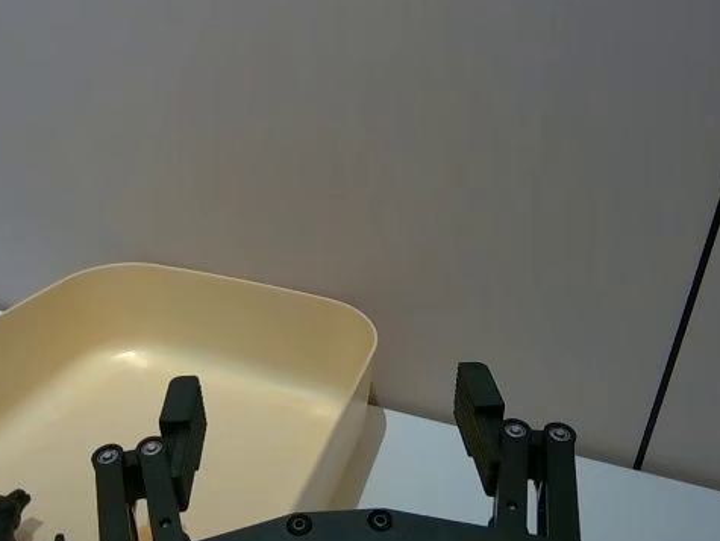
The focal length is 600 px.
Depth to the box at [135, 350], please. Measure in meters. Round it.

0.47 m

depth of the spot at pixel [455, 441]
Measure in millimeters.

416 mm

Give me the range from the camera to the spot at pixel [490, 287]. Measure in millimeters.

381 mm

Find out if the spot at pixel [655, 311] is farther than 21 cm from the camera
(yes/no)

yes

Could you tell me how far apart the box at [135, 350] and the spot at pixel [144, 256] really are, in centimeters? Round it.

8 cm

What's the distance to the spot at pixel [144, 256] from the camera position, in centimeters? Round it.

46 cm

